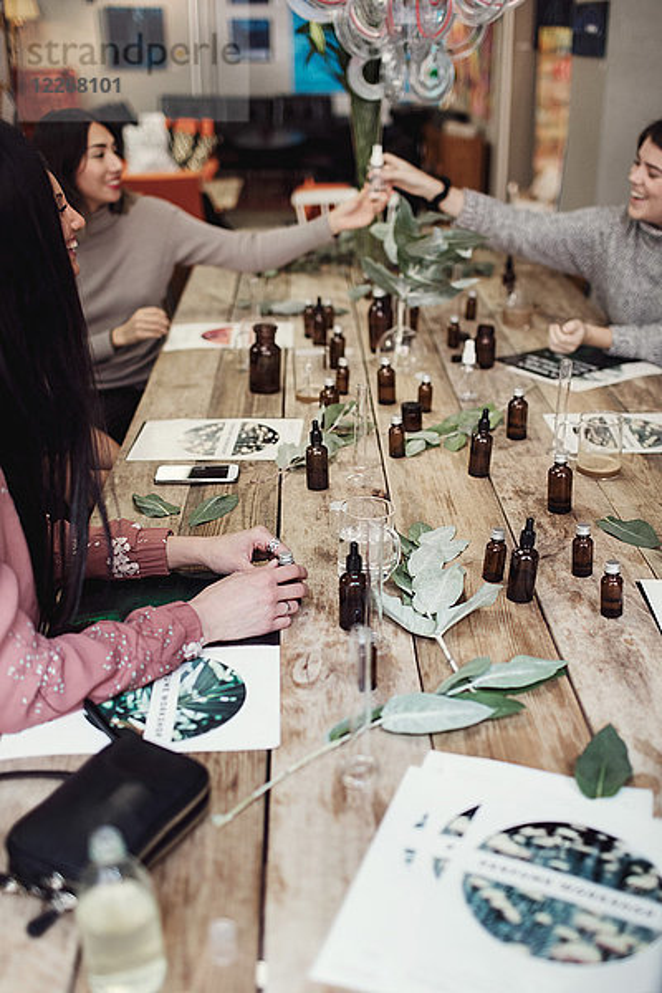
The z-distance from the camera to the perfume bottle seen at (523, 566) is 6.5 feet.
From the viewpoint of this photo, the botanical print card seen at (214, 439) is 8.1 feet away.
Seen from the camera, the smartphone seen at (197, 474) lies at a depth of 7.6 feet.
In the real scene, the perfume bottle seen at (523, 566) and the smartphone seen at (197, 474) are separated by 1.9 feet, point to point.
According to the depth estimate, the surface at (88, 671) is 5.8 feet from the camera.
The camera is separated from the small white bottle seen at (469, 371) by 8.8 feet.
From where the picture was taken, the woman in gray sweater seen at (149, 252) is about 10.5 feet away.
